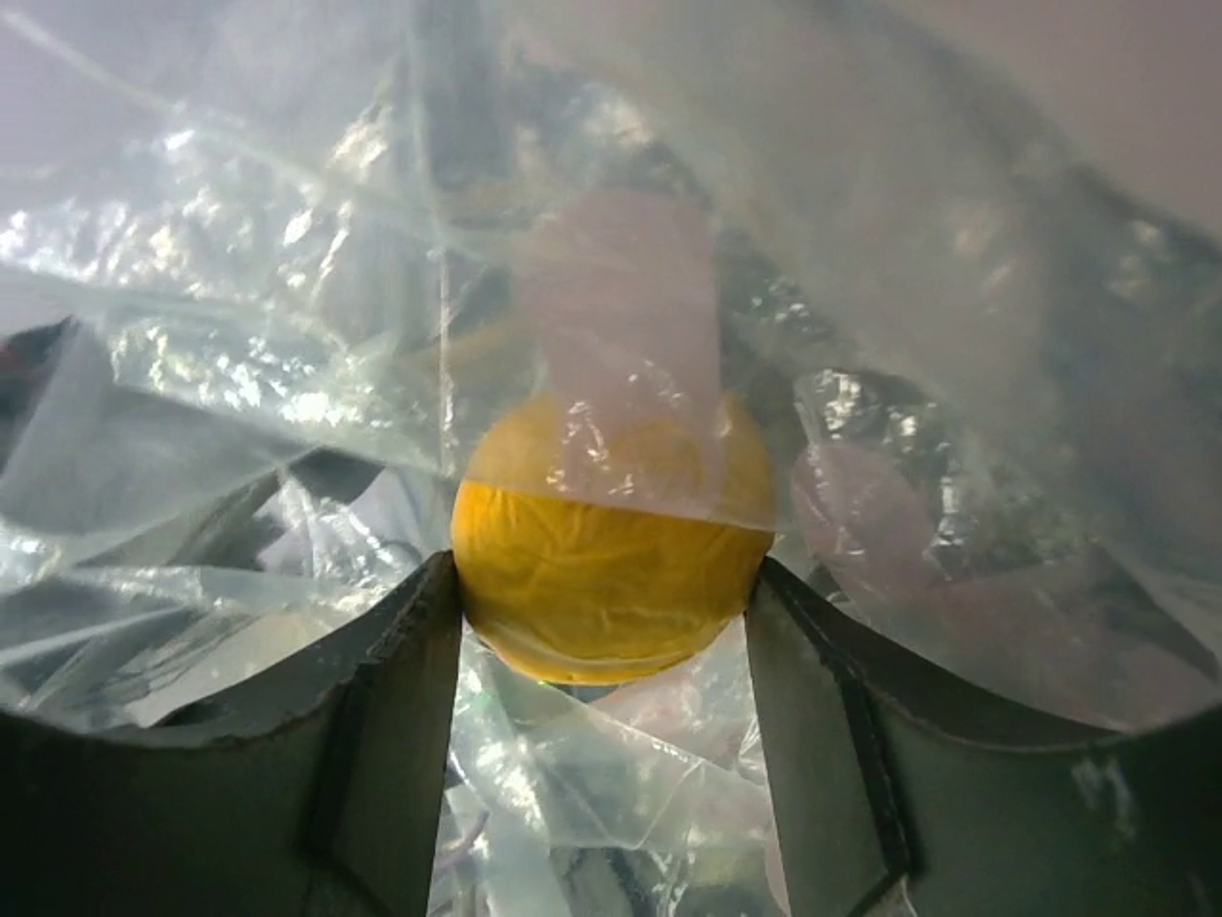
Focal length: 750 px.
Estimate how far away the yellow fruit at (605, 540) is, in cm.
13.3
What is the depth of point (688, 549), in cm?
12.6
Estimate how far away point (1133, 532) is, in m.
0.104
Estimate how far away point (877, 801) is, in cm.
7.1
